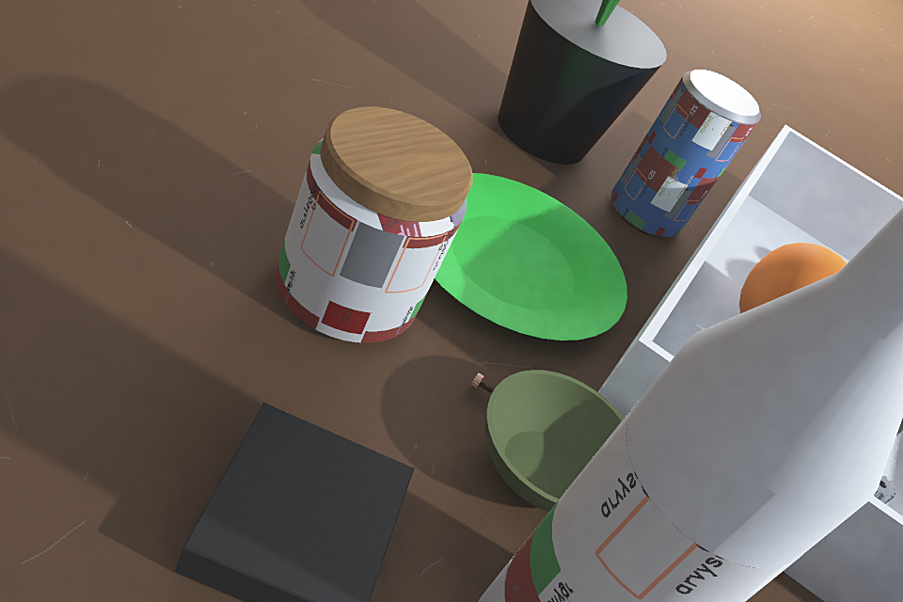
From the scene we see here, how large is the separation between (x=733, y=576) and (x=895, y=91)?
1.133 meters

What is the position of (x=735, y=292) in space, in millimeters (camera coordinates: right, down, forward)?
(224, -7, 688)

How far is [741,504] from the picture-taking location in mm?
269

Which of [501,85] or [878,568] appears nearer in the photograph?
[878,568]

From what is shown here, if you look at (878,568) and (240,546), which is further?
(878,568)

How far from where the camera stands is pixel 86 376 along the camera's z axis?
423 millimetres

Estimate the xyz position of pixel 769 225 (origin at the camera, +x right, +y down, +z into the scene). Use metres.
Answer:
(0.289, -0.069, 0.789)

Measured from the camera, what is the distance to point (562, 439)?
1.649 feet

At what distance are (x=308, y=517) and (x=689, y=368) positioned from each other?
0.191 metres

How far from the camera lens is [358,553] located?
384 mm

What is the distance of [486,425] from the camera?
456mm

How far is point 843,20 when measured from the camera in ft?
4.533

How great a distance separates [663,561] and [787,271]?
362 mm

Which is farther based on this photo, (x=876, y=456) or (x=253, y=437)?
(x=253, y=437)

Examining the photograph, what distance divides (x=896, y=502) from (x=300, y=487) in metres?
0.409

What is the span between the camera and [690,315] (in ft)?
2.107

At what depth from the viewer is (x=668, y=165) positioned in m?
0.662
